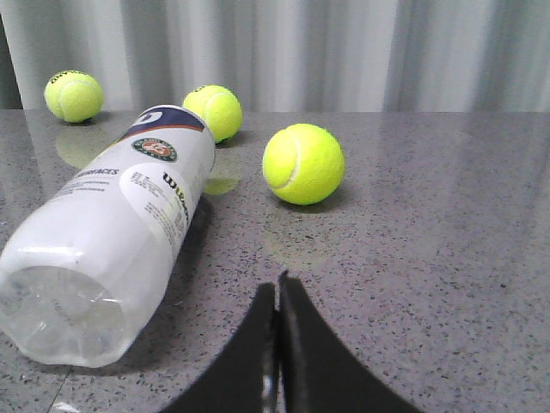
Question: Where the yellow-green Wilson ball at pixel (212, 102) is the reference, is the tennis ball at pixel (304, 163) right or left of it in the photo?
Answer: right

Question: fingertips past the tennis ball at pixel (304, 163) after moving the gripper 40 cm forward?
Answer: yes

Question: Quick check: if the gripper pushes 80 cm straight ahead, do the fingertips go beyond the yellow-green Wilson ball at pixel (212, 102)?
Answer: yes

